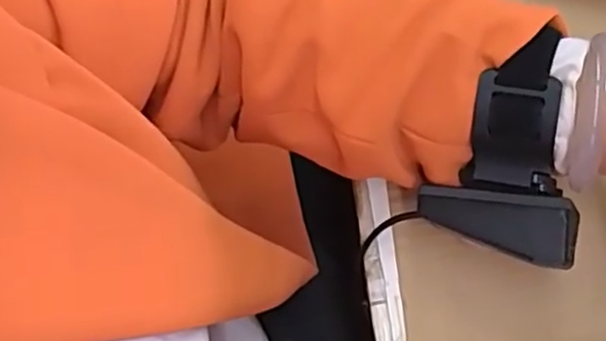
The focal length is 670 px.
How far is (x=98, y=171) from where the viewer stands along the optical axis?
0.246 metres

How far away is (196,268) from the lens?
28.2cm

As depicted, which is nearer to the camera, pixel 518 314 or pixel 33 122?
pixel 33 122

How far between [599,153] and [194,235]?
0.548 feet

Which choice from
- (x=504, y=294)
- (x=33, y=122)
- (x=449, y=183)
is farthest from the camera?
(x=504, y=294)

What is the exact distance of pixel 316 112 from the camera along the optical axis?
315 millimetres

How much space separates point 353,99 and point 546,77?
8.4 centimetres

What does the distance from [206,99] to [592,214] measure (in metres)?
0.199

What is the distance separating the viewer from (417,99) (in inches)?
11.13

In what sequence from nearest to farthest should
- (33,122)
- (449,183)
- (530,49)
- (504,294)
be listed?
(33,122) < (530,49) < (449,183) < (504,294)

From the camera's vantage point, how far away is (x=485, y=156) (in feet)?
0.935

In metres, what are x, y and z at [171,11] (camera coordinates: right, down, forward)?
(-0.055, -0.070, 0.307)

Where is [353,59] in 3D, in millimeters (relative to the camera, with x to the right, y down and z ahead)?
(22, -48, 288)

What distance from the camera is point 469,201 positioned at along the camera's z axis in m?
0.294

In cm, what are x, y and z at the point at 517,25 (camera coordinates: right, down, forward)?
(9.0, -6.0, 26.9)

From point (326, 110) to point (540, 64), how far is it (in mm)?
96

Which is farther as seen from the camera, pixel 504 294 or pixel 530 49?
pixel 504 294

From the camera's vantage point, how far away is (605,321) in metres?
0.320

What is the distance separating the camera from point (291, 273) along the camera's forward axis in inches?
14.37

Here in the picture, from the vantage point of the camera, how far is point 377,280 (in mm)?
347

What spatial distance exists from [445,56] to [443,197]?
66 millimetres

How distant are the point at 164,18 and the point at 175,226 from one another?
94 mm

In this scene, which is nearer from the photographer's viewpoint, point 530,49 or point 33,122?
point 33,122
